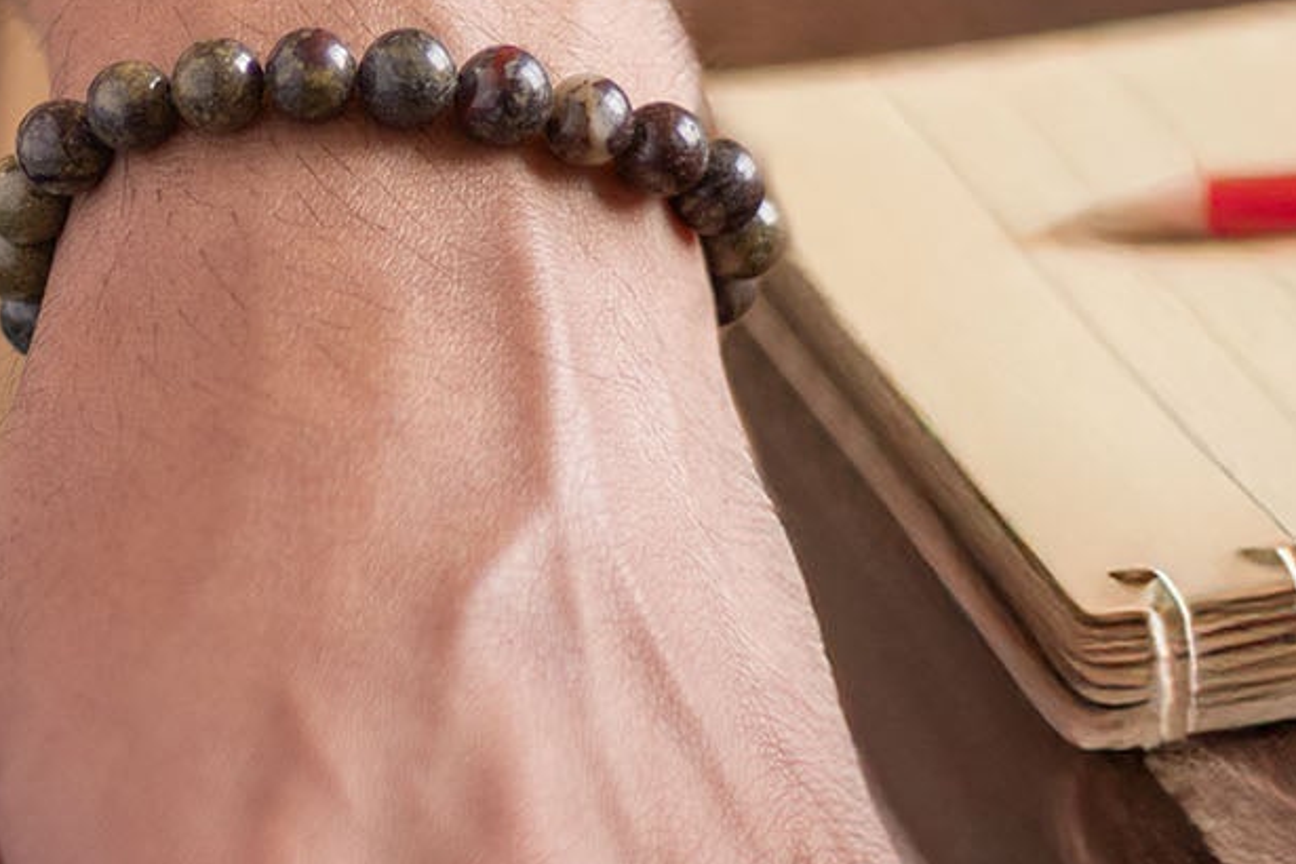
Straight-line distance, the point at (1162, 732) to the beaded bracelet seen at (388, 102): 9cm.
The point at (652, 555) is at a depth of 41cm.
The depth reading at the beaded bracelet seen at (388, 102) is 43cm.
